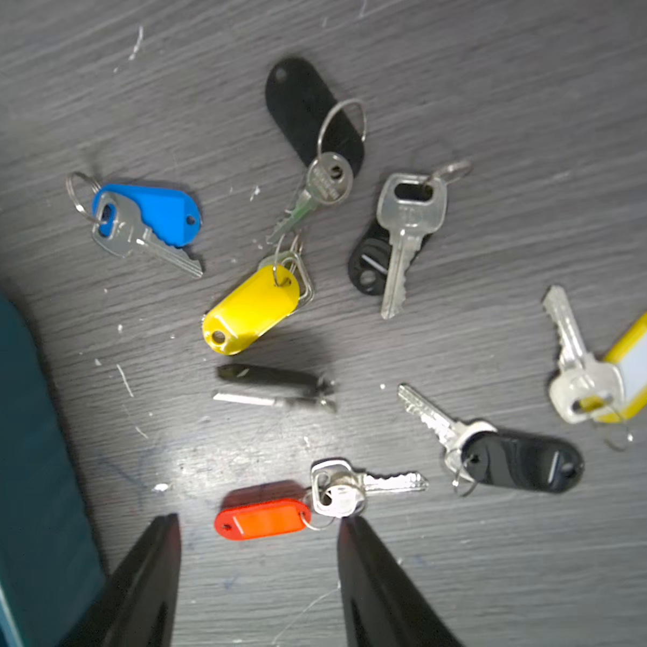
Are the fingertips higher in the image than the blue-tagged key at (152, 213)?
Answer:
no
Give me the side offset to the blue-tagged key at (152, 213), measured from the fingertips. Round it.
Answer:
left 5 cm
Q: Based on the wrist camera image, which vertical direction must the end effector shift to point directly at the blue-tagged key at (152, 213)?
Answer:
up
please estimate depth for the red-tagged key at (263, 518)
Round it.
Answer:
approx. 18 cm
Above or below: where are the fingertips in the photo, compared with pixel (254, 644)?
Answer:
above
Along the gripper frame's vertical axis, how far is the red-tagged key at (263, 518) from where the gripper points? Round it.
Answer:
down 7 cm
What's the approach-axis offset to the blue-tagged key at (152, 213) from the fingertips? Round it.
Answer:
approx. 10 cm
